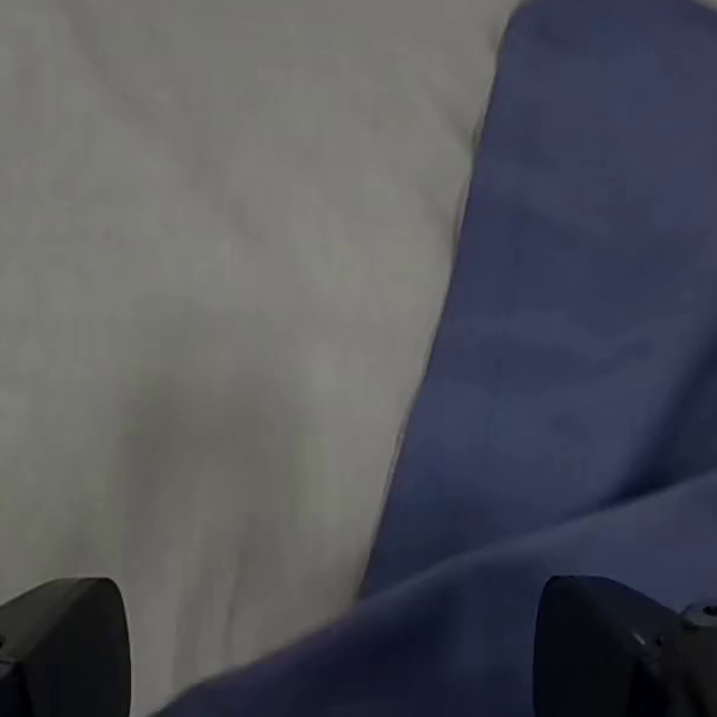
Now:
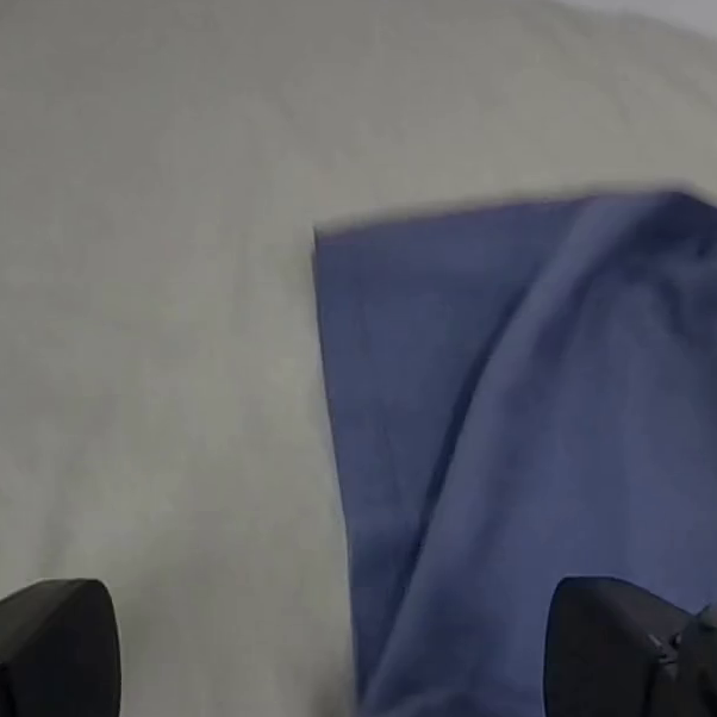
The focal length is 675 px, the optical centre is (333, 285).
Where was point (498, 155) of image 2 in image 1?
[378, 28]
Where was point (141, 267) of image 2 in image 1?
out of view
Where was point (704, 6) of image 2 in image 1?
out of view
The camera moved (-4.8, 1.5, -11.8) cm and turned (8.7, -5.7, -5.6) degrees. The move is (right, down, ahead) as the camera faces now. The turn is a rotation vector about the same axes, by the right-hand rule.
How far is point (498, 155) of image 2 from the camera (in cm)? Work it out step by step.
Same point in image 1: (378, 28)
Lens distortion: too large to triangulate
Depth ≈ 45.5 cm
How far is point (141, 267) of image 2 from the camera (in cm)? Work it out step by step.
Same point in image 1: out of view, so can't triangulate
Depth ≈ 32.8 cm
